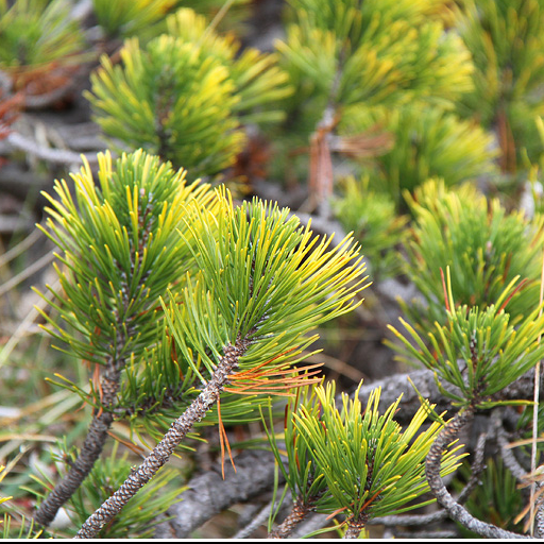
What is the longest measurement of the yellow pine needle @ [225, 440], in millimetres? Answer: 35 mm
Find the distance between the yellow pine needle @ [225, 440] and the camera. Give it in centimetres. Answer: 32.2 cm
